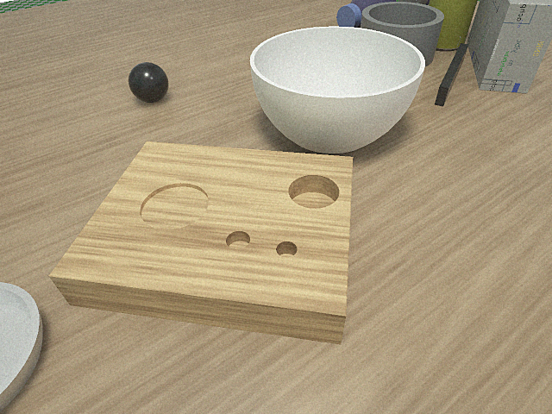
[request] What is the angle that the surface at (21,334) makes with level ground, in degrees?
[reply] 0 deg
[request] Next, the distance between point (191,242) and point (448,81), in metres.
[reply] 0.31 meters
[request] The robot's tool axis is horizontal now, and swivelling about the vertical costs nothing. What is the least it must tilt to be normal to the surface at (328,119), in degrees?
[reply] 9 deg
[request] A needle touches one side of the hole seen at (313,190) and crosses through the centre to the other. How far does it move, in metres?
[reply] 0.03 meters
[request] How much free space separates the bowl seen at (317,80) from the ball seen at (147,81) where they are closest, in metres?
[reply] 0.11 meters
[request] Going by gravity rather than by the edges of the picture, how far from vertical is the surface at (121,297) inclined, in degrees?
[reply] 0 deg
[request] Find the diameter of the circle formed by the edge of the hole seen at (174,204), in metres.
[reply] 0.04 meters
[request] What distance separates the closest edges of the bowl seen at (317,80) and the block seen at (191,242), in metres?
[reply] 0.02 meters
